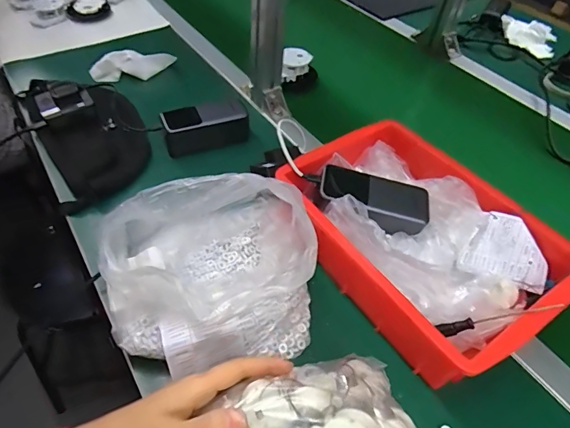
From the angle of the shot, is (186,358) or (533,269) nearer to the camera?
(186,358)

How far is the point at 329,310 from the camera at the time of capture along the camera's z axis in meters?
0.466

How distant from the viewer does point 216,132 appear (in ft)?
2.017

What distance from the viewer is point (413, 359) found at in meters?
0.415

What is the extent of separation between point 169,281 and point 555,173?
2.720 ft

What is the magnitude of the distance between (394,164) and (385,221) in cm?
10.2

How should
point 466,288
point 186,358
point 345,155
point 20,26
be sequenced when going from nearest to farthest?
1. point 186,358
2. point 466,288
3. point 345,155
4. point 20,26

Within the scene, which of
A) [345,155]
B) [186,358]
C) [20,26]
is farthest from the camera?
[20,26]

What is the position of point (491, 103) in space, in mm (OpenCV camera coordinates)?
(423, -227, 866)

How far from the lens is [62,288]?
2.524 feet

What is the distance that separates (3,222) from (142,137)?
97.7 centimetres

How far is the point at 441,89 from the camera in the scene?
0.896 meters

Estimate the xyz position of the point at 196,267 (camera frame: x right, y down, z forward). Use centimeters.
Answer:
(-9.9, 5.9, 45.3)

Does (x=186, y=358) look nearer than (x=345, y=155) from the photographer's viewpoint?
Yes

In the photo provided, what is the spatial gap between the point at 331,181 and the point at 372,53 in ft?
1.680

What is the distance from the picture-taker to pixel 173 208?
333 millimetres

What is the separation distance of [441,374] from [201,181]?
28.7cm

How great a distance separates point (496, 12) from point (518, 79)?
20.5 centimetres

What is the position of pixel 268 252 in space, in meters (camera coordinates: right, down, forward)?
(-0.018, 0.040, 0.427)

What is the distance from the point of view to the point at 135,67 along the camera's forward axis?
0.739 metres

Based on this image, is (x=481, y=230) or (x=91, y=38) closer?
(x=481, y=230)

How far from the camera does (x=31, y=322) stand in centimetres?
74.0

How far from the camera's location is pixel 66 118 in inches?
24.29
